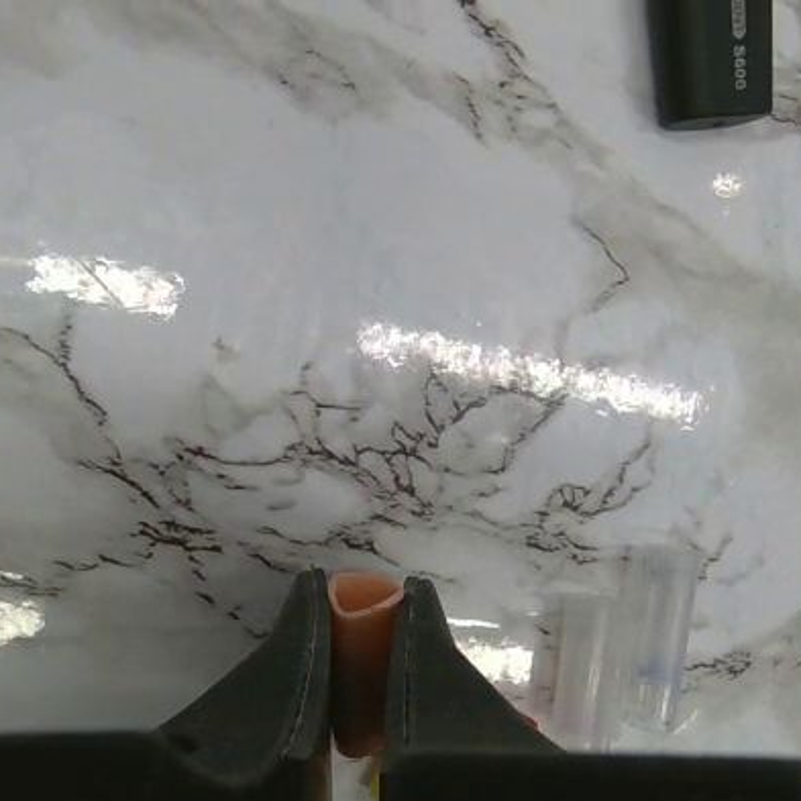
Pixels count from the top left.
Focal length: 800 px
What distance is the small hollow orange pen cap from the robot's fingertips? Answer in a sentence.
It's 0.028 meters.
